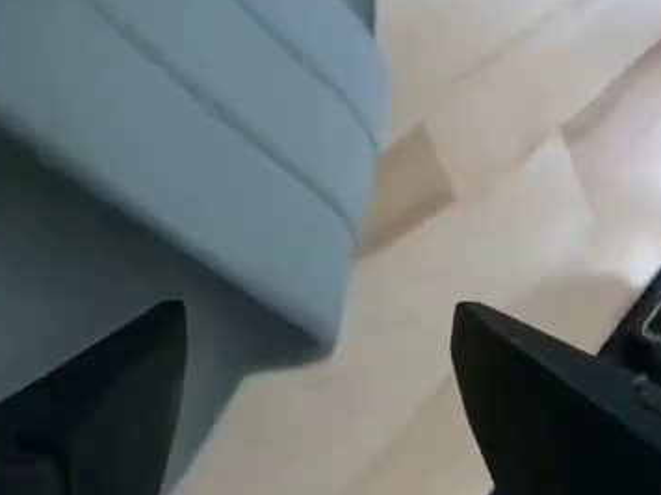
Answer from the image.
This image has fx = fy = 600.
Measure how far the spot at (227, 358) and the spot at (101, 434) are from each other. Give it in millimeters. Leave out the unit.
109

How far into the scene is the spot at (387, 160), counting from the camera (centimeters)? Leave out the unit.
20.8

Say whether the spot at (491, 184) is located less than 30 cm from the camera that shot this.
yes

